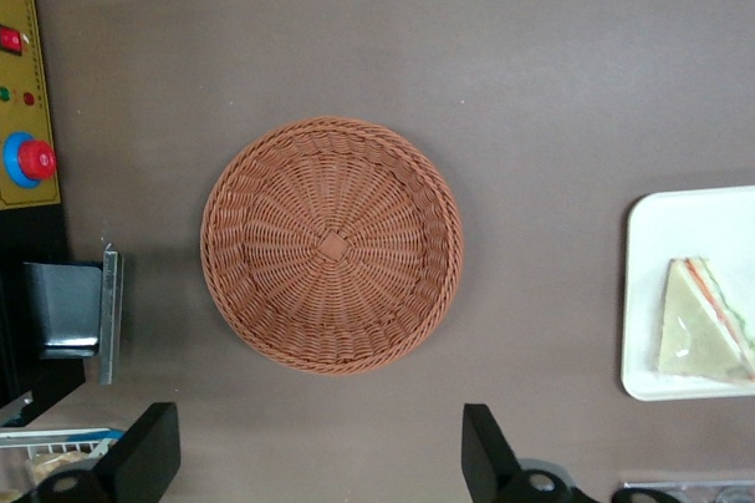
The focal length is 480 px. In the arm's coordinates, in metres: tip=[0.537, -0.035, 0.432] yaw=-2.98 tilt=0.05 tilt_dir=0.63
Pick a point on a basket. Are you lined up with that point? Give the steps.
Basket: at (332, 245)
Going straight down, the gripper lands at: (363, 234)
Error right in the image ≈ -0.038 m
Error up in the image ≈ -0.013 m
Image right, in the arm's axes = (cos(yaw), sin(yaw)) = (cos(-2.98), sin(-2.98)) = (-0.987, -0.161)
Image up, in the arm's axes = (-sin(yaw), cos(yaw)) = (0.161, -0.987)
Move = error right * image right + error up * image up = -0.038 * (-0.987, -0.161) + (-0.013) * (0.161, -0.987) = (0.035, 0.019) m
Target = tip + move = (0.537, -0.035) + (0.035, 0.019) = (0.572, -0.016) m
Distance to move = sqrt(0.035^2 + 0.019^2) = 0.040 m
Lined up (within 0.02 m)? 0.040 >= 0.02, so no
